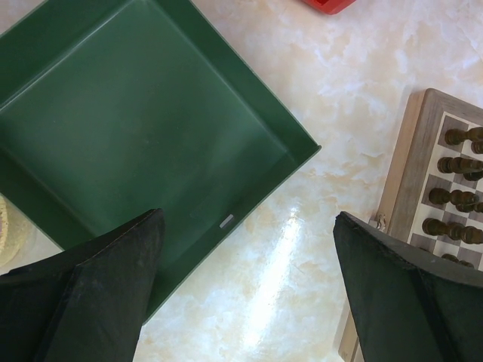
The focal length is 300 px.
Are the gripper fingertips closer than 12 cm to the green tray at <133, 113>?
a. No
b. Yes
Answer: a. No
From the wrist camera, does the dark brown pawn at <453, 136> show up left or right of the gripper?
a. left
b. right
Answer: b. right
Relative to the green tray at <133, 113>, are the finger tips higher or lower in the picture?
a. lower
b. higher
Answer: a. lower
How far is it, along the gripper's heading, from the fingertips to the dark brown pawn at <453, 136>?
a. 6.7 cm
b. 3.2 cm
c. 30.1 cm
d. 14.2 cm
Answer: d. 14.2 cm
